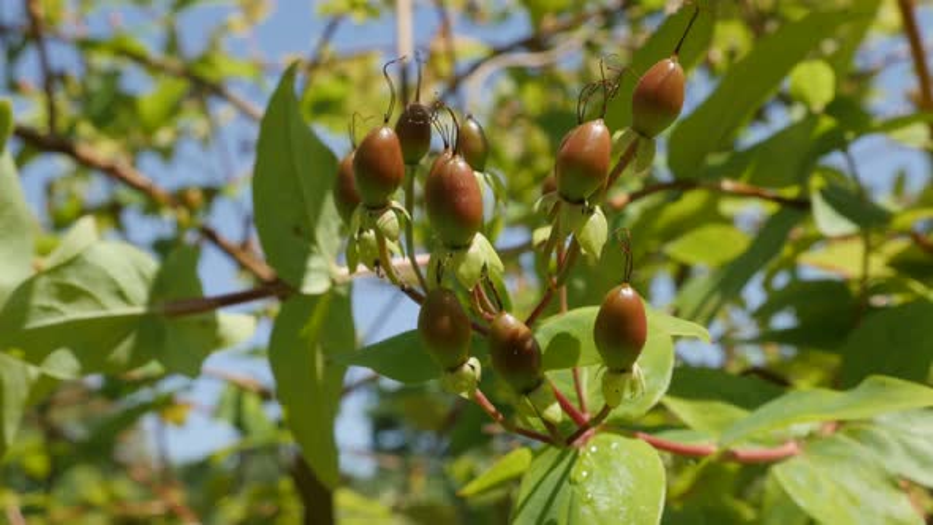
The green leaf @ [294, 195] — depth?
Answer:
0.208 m
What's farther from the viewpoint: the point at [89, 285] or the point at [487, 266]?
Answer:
The point at [89, 285]
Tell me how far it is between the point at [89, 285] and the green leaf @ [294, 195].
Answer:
0.030 m
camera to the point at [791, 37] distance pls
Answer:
0.208 m
